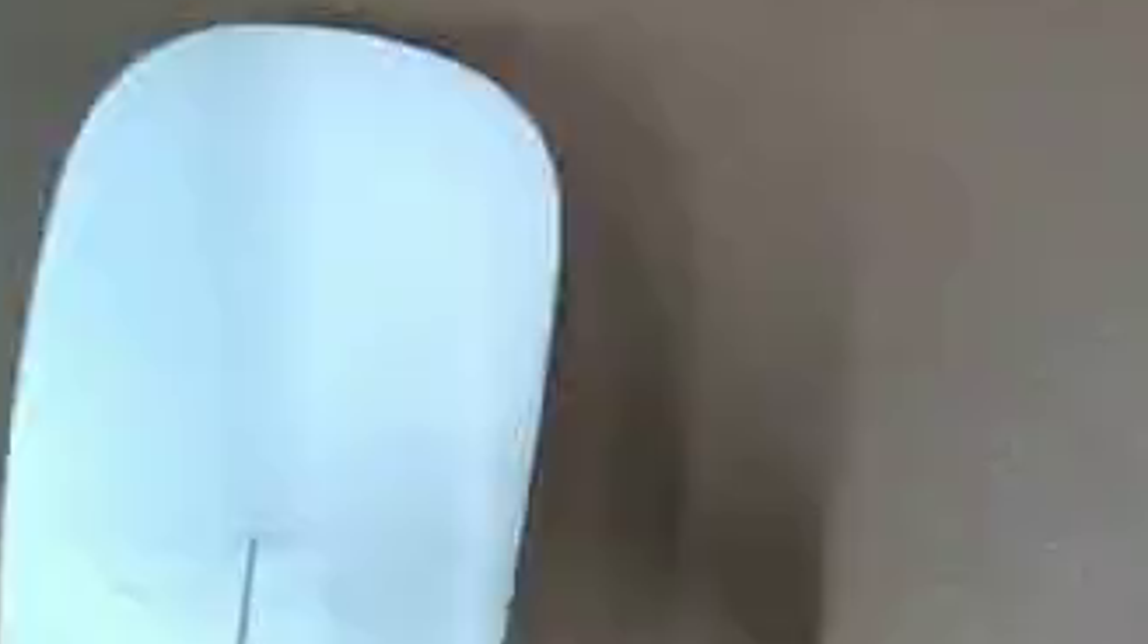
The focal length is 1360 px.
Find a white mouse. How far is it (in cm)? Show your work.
Pixel: (278, 481)
Edges: (9, 438), (528, 519)
Size in pixels = √((528 − 9)² + (519 − 438)²) = 525 px
Real size ≈ 5.8 cm
Distance from the camera = focal length × real size ÷ size in pixels = 1360 × 5.8 ÷ 525 = 15.0 cm
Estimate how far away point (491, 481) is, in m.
0.15
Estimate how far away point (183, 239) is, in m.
0.15
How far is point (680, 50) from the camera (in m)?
0.16
